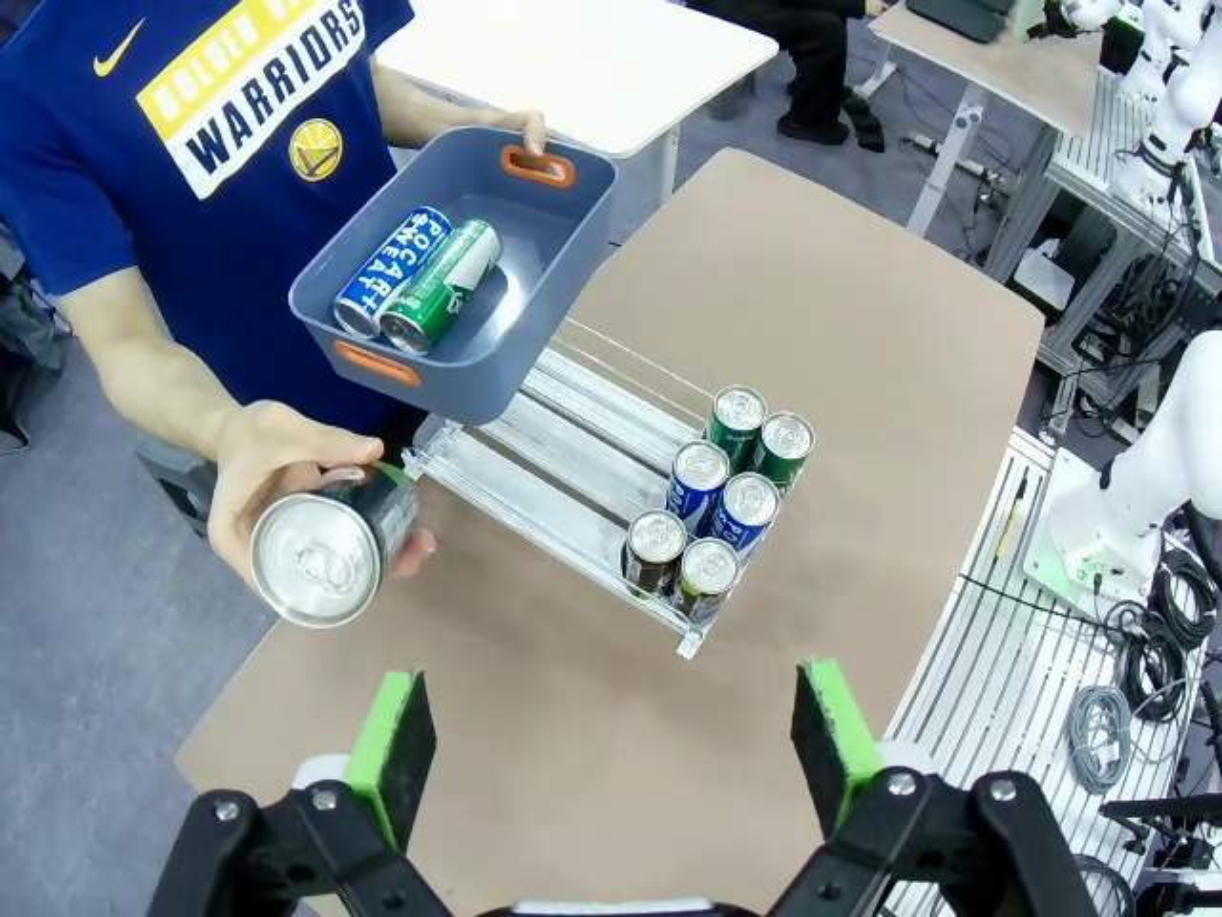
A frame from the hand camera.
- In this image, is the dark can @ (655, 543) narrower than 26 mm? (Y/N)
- N
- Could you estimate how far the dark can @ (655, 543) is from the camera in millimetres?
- 603 mm
